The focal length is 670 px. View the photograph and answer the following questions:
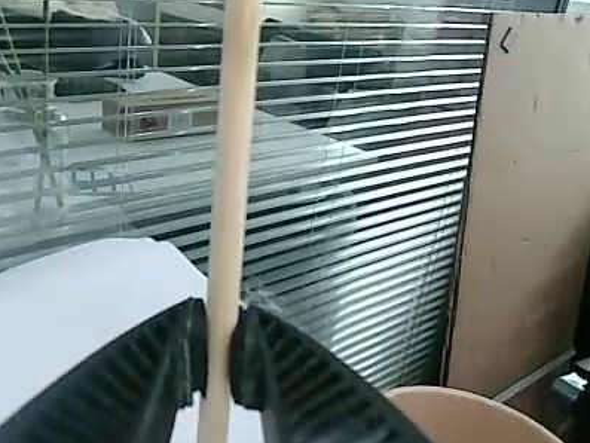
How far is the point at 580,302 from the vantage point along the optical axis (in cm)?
137.5

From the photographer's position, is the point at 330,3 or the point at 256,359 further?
the point at 330,3

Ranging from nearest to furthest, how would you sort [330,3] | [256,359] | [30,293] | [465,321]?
[256,359]
[30,293]
[330,3]
[465,321]

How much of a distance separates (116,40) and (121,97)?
5.7cm

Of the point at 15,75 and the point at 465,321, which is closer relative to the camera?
the point at 15,75

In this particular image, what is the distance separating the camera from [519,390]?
1.293 metres

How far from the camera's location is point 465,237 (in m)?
1.074

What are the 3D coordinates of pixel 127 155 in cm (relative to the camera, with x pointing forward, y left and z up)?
(70.0, 17.8, 7.0)

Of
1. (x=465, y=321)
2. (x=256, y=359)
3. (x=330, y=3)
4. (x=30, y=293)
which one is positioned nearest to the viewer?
(x=256, y=359)

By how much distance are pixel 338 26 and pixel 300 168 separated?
0.619 feet

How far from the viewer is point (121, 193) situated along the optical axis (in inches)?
28.04

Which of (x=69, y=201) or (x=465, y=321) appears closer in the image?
(x=69, y=201)

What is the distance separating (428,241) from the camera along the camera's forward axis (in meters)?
1.130

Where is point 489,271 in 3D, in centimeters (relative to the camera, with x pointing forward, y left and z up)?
(114.1, -32.2, -8.2)

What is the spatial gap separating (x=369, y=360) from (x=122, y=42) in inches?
27.54

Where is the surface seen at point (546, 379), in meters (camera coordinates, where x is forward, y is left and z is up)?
(1.348, -0.485, -0.306)

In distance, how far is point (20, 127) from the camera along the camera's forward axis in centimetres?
60.5

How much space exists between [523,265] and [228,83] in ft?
3.800

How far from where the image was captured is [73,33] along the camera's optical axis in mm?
610

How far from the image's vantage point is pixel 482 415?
0.228m

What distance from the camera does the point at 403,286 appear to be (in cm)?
113.0

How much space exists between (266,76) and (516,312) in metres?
0.694

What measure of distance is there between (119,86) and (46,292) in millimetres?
219
